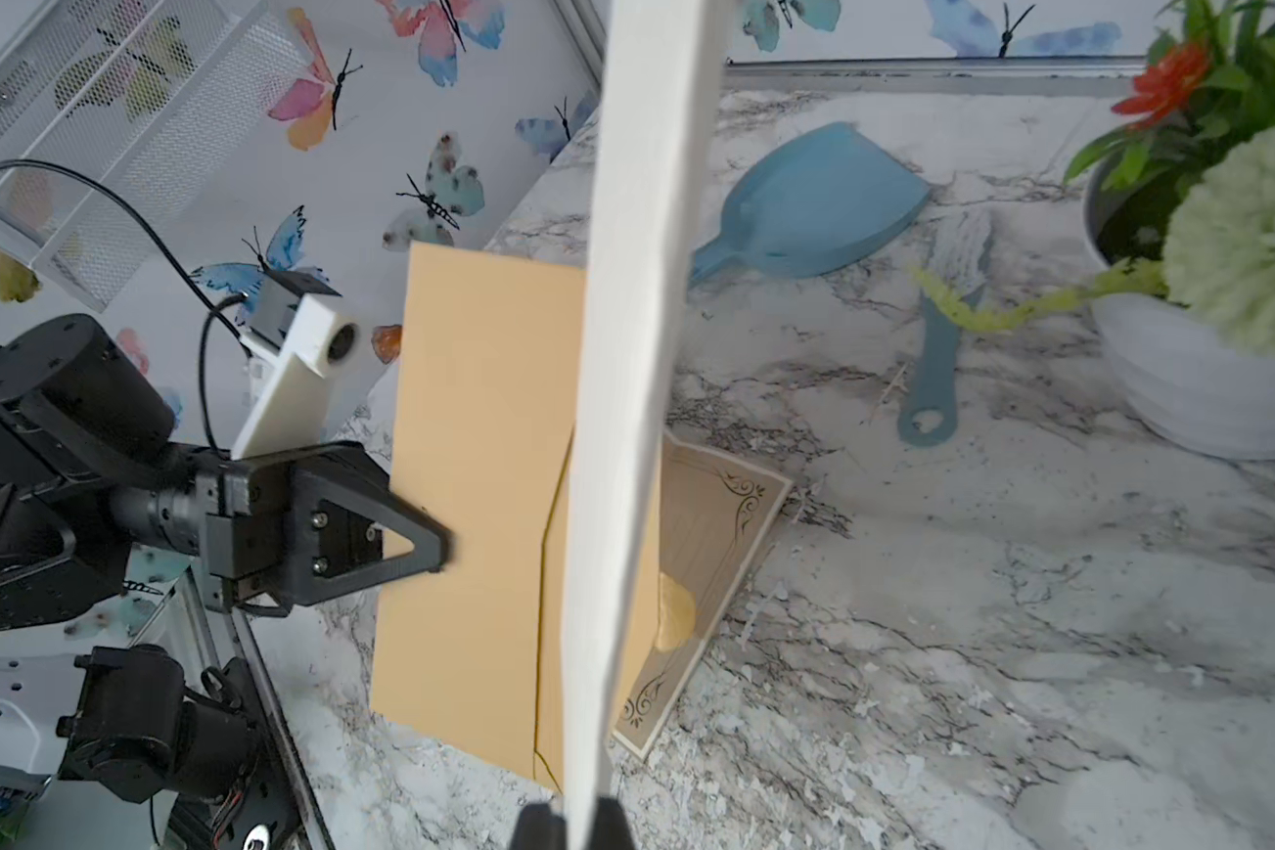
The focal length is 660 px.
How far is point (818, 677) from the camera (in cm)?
35.6
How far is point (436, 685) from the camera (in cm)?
30.8
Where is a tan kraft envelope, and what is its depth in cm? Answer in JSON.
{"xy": [465, 667], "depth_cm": 30.0}
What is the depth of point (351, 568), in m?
0.305
